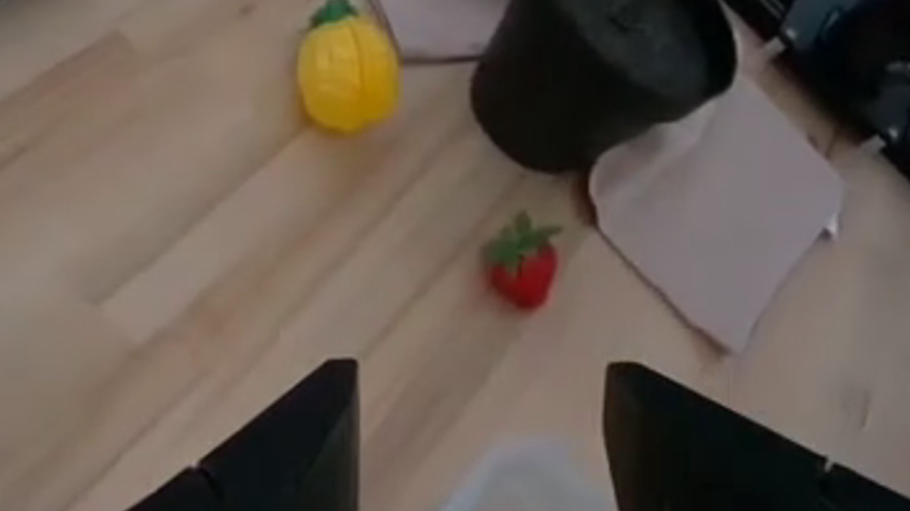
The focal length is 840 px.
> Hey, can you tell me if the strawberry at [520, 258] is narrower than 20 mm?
No
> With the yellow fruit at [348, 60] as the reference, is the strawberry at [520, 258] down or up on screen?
Down
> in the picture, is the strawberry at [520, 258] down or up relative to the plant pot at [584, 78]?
Down
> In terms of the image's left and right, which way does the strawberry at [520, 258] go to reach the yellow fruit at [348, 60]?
Left
